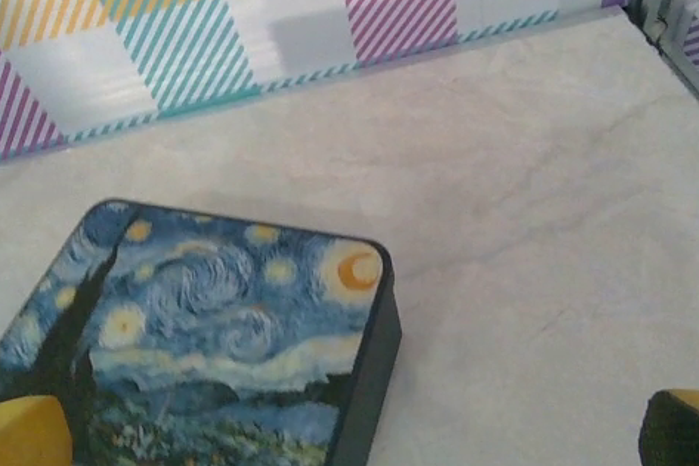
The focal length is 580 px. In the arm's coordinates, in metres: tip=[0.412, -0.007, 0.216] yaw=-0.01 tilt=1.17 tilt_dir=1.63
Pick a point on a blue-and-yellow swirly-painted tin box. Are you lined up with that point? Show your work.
Blue-and-yellow swirly-painted tin box: at (213, 352)
Going straight down, the gripper lands: below the picture
Offset right in the picture ~ -0.082 m
Offset up in the picture ~ 0.082 m
Picture right, in the arm's axes = (cos(yaw), sin(yaw)) = (cos(-0.01), sin(-0.01)) = (1.000, -0.010)
Picture up, in the arm's axes = (-sin(yaw), cos(yaw)) = (0.010, 1.000)
Move = offset right * picture right + offset up * picture up = -0.082 * (1.000, -0.010) + 0.082 * (0.010, 1.000) = (-0.081, 0.083) m
Target = tip + move = (0.412, -0.007) + (-0.081, 0.083) = (0.331, 0.076) m
Distance to move = sqrt((-0.081)**2 + 0.083**2) = 0.116 m
Lined up (within 0.02 m)? 0.116 >= 0.02, so no
